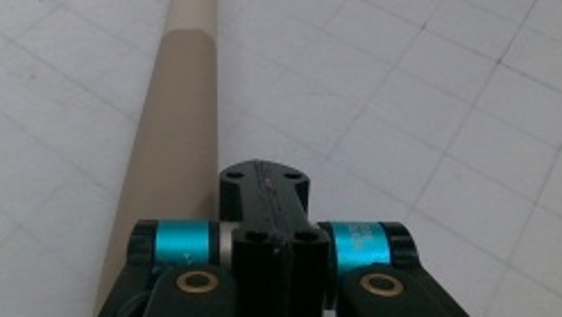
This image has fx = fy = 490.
1. Please tell me the depth of the spot at pixel [198, 123] as seen from the camera.
A. 0.026 metres B. 0.112 metres C. 0.054 metres
B
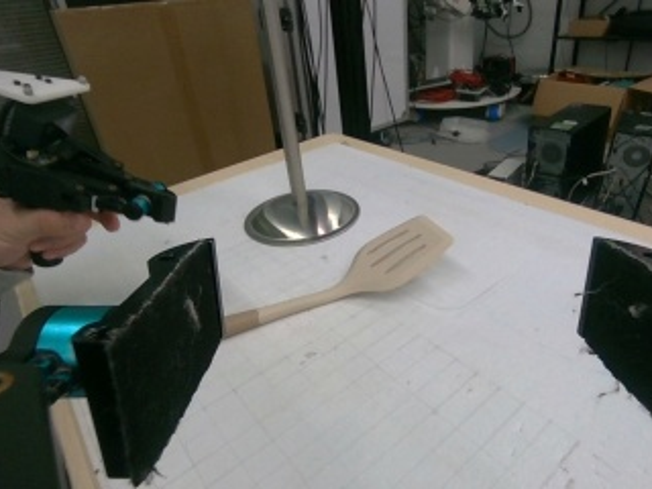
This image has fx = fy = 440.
2. Please tell me the depth of the spot at pixel [174, 316] as seen from the camera.
A. 0.035 metres B. 0.077 metres
B
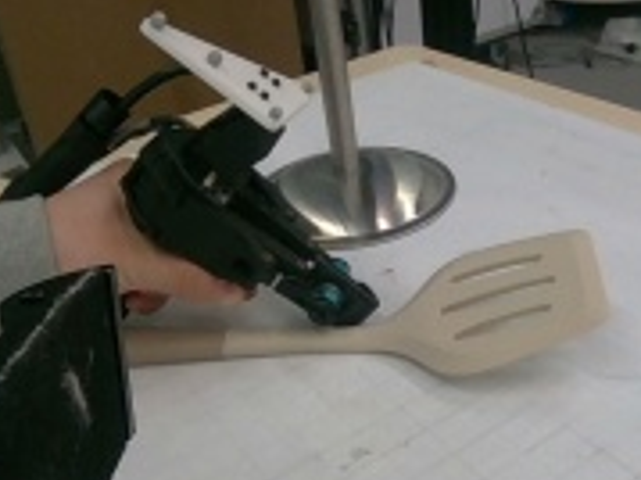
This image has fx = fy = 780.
3. Please tell me the depth of the spot at pixel [148, 299] as seen from the camera.
A. 0.603 metres B. 0.406 metres
B
